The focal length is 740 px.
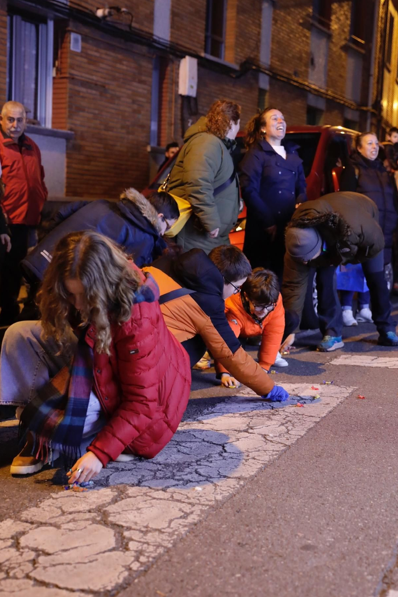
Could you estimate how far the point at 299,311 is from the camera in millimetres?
5984

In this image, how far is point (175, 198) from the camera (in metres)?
5.39

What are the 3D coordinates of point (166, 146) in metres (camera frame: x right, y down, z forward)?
(-0.46, -2.18, 10.57)

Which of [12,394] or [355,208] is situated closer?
[12,394]

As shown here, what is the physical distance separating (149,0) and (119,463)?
35.8 ft

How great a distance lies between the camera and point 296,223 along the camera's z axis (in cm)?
591

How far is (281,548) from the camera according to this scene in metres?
2.64

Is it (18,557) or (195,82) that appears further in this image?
(195,82)

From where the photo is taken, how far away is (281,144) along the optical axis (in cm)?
698

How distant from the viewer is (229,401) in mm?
4786

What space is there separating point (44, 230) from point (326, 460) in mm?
3124

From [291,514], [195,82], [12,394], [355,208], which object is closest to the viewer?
[291,514]

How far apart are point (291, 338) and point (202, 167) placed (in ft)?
5.15

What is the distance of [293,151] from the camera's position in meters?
6.79

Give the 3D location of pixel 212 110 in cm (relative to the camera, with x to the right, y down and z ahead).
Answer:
(11, -154, 605)

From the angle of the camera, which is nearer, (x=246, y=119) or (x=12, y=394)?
(x=12, y=394)

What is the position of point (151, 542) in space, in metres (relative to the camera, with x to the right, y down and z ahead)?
(-0.17, 0.88, 2.68)

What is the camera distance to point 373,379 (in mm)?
5416

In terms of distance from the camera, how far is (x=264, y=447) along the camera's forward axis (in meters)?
3.80

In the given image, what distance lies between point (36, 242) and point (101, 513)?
19.8 ft

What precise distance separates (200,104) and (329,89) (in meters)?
7.02

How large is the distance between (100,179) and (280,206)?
593cm

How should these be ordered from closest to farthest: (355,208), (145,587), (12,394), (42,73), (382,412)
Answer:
(145,587)
(12,394)
(382,412)
(355,208)
(42,73)
